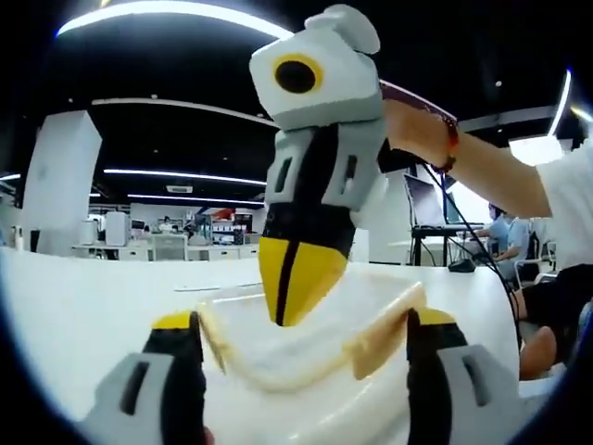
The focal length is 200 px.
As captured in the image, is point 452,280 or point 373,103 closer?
point 373,103

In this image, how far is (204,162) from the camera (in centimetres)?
400.2

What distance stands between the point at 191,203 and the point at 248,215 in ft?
6.482

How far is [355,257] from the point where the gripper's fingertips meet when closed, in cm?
422.8

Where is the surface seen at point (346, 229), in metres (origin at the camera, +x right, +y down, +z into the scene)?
(0.024, 0.004, 0.099)

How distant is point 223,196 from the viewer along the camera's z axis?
559.3 cm

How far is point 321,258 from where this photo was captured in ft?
0.319

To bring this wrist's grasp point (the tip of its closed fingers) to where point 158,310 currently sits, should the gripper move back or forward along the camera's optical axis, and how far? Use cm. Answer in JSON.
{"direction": "forward", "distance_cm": 13.0}

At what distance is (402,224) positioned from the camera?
4.180 metres

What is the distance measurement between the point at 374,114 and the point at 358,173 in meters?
0.040

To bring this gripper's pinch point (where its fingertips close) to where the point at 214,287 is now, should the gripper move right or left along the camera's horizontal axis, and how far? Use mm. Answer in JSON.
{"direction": "left", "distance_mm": 222}

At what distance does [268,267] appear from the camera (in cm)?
10.8

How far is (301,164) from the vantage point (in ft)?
0.389

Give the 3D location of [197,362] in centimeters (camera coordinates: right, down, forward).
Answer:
(-4.6, 6.3, 6.1)

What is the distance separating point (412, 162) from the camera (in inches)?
34.41

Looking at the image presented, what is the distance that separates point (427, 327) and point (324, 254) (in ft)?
0.217

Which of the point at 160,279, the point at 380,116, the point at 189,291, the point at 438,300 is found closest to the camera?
the point at 380,116

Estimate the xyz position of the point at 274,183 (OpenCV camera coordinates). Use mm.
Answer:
(-18, -26, 128)

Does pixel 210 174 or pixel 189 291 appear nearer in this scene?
pixel 189 291

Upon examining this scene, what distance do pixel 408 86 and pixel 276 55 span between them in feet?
10.420

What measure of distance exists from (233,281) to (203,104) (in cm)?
286.7

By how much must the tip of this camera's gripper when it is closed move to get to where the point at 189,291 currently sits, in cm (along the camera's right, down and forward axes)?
(-26.8, 11.9, 27.1)

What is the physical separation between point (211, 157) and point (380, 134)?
4.504 meters

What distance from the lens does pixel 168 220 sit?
15.993ft

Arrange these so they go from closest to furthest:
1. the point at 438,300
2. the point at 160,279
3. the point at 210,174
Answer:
the point at 438,300, the point at 160,279, the point at 210,174

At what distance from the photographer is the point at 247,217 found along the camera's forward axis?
5.326 meters

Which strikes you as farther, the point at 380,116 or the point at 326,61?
the point at 380,116
